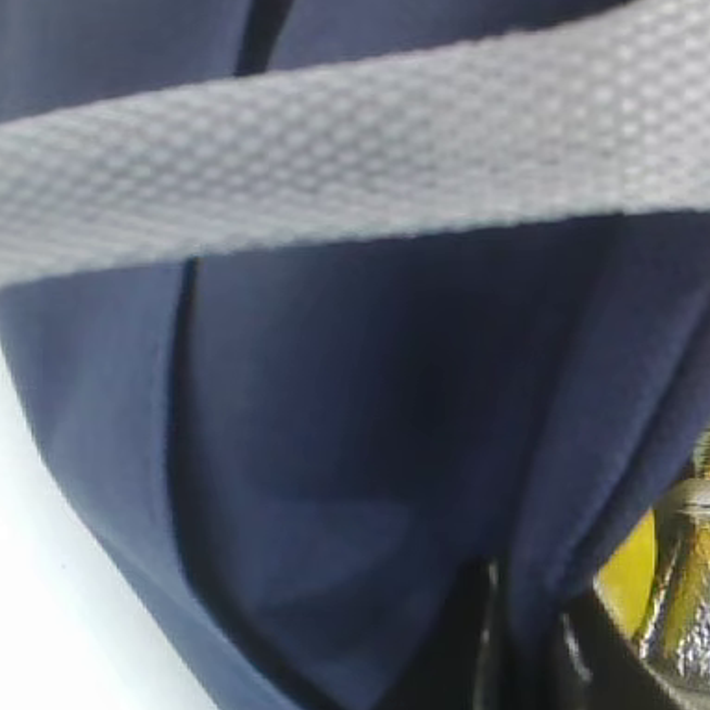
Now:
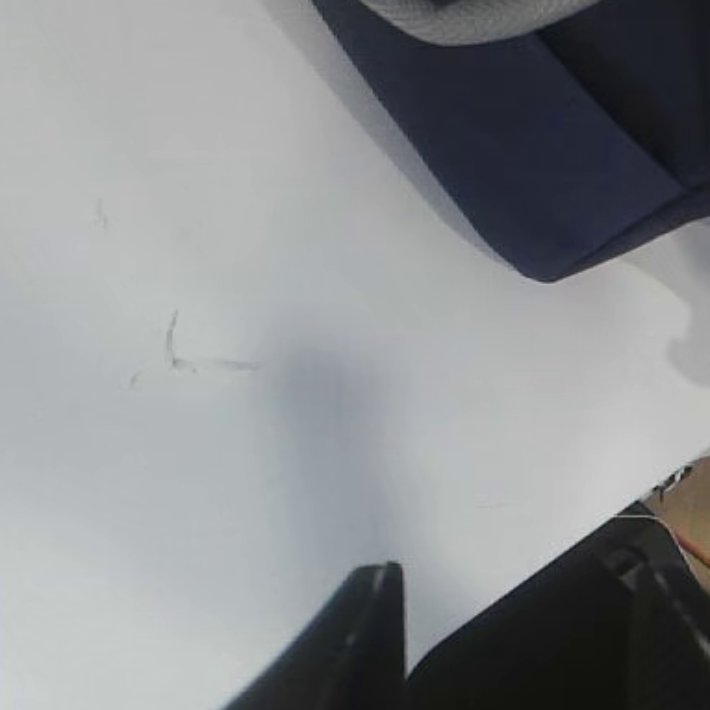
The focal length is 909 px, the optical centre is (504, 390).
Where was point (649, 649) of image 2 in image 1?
on the gripper
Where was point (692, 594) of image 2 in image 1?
on the gripper
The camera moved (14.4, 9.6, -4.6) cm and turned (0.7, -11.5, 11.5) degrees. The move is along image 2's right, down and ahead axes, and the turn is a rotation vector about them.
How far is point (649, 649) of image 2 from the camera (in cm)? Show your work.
Match in image 1: it moves with the camera, so can't triangulate
Depth by eye ≈ 10.7 cm
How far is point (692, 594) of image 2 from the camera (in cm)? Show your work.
Match in image 1: it moves with the camera, so can't triangulate
Depth by eye ≈ 10.7 cm
